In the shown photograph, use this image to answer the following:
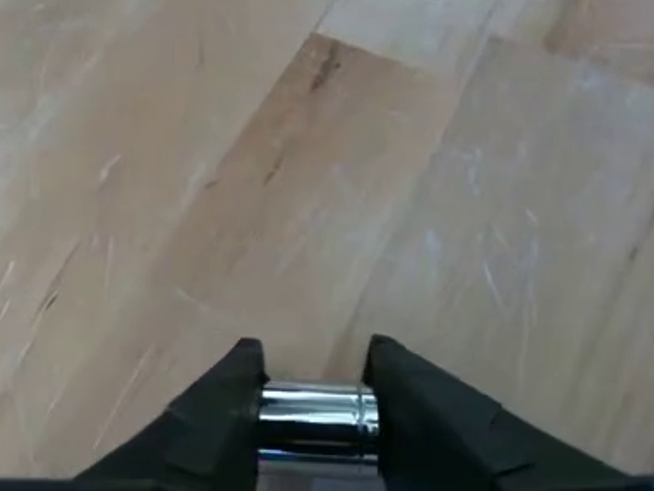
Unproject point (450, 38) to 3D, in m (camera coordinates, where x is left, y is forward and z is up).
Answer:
(-0.027, 0.126, 0.045)

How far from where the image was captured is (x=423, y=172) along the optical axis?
11.2 centimetres

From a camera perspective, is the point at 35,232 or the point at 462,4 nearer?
the point at 35,232

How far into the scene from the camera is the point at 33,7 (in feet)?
0.421

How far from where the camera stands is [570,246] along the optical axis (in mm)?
107

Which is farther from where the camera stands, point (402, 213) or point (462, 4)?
point (462, 4)

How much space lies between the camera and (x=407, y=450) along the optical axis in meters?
0.082

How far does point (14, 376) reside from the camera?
0.305 ft

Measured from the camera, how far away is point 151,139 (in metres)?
0.114

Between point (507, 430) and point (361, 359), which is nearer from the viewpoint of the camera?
point (507, 430)

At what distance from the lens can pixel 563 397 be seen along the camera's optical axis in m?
0.095

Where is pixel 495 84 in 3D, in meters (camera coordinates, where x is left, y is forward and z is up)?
(-0.035, 0.121, 0.033)

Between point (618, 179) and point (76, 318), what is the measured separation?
4.17 inches

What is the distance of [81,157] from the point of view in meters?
0.112

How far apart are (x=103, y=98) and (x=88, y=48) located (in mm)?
15

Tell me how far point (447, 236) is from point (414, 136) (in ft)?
0.074

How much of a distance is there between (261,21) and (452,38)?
0.042 metres

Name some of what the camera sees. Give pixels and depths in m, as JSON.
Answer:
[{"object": "shiny silver bar", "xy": [318, 423], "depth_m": 0.085}]
